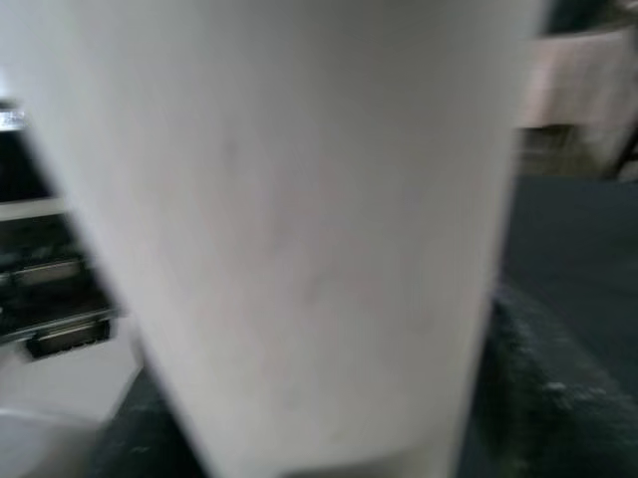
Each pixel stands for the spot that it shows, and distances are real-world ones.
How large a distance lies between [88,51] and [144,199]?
1.9 cm

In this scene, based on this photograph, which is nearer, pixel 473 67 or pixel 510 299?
pixel 473 67

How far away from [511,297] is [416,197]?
0.034 meters

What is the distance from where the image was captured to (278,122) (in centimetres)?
4.8

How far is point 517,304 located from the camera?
69 mm

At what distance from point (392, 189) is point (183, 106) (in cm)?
2.7

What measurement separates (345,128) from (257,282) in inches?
0.92

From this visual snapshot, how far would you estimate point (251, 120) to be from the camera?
0.160ft

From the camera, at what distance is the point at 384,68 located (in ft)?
0.146

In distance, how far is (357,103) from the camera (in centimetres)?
4.6

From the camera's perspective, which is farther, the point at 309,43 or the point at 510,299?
the point at 510,299

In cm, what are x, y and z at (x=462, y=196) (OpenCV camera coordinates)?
(1.8, -0.5, 5.2)

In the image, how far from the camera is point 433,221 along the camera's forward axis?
5.2 cm

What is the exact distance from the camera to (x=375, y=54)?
44mm

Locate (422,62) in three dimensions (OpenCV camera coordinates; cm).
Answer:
(1.1, -1.9, 4.4)

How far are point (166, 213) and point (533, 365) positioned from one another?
0.189ft

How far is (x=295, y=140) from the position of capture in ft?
0.161

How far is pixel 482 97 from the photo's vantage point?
46 mm

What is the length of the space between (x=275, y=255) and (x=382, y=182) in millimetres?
17

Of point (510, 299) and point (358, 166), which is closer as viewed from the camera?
point (358, 166)

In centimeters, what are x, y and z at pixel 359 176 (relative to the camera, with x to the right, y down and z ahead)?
(0.5, -0.7, 4.9)
